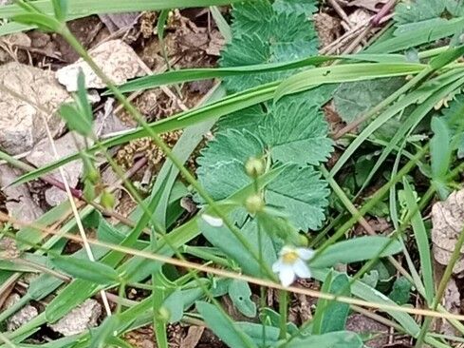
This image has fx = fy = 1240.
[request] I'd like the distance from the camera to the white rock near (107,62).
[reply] approx. 0.308m
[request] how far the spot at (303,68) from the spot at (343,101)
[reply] approx. 0.012m
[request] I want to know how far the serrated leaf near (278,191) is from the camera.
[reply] approx. 0.283m
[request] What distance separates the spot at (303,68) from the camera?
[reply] approx. 0.289m
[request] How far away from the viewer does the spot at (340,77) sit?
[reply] approx. 0.283m
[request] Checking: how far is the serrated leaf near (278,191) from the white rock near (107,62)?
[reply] approx. 0.060m
